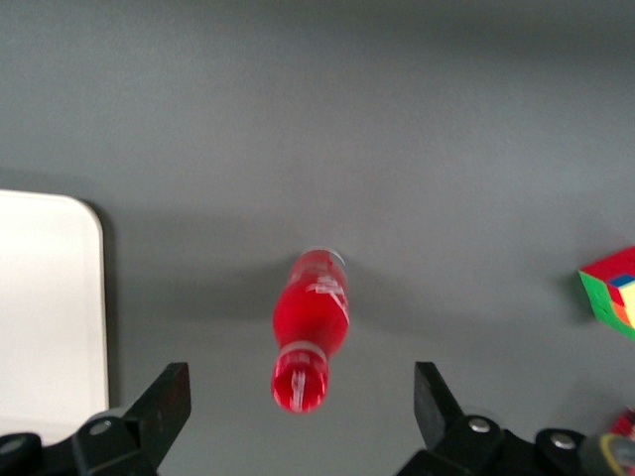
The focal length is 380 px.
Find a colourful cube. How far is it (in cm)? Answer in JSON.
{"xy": [609, 277], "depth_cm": 33.4}
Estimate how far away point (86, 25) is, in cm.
32.6
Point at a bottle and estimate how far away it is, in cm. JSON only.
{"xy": [312, 307], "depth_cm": 23.9}
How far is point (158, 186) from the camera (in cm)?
35.4
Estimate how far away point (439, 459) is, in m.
0.076
